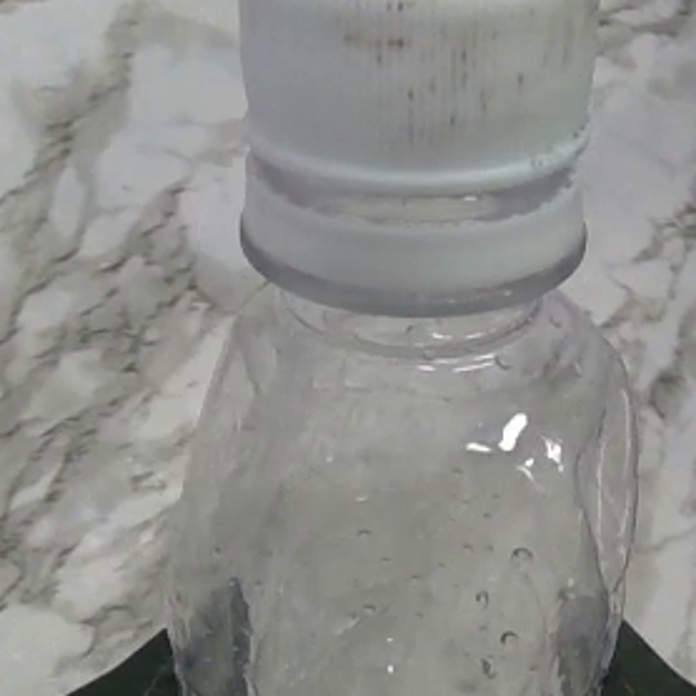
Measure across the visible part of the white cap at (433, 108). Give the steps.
Physical span ≈ 2.7 cm
Opposite edges: (251, 108), (587, 108)
Apparent span = 587 - 251 = 336 px
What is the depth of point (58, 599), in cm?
32.2
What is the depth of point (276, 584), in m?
0.09
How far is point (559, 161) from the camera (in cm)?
8.1
